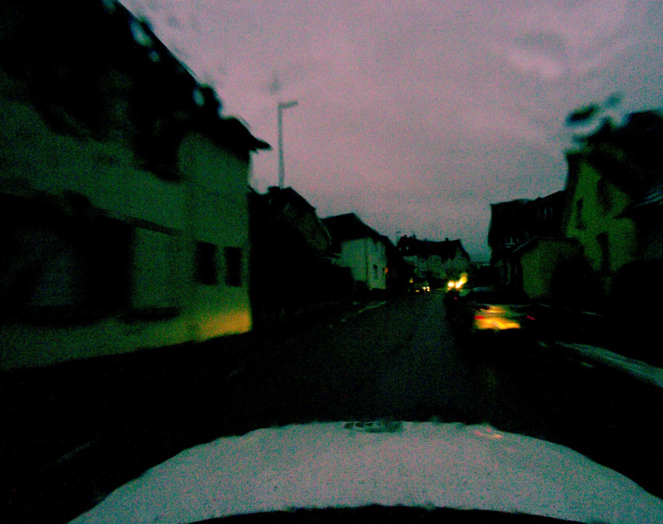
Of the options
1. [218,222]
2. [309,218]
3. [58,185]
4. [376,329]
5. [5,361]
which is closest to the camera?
[5,361]

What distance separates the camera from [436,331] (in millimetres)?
11801

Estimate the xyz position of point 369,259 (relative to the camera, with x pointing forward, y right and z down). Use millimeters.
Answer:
(34293, 3694, -222)

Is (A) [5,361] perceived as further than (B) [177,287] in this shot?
No

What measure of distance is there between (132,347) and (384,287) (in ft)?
108

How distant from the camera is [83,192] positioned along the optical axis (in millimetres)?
6664

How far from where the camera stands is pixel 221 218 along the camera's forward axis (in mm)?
10460

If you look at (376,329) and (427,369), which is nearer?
(427,369)

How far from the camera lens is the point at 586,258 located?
15481 mm

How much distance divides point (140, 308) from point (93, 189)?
2266 mm

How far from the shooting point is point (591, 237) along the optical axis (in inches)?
648

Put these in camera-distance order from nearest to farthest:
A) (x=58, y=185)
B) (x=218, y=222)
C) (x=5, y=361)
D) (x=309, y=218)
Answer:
(x=5, y=361) < (x=58, y=185) < (x=218, y=222) < (x=309, y=218)

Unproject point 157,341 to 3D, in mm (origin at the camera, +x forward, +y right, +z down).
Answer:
(7970, -3534, 1632)

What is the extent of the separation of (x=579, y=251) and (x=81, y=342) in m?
21.1

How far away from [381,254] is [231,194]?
93.7 feet

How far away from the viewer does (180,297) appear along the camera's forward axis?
8.72m

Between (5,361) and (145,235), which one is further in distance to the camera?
(145,235)

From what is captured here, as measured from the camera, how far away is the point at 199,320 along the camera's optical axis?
9243 millimetres

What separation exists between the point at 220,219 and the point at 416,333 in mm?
6560

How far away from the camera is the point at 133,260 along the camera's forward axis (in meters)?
7.55

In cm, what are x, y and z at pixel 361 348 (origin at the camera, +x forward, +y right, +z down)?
(878, 73, 206)

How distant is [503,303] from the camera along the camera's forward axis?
8.72 metres

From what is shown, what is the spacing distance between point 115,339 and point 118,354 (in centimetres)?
29
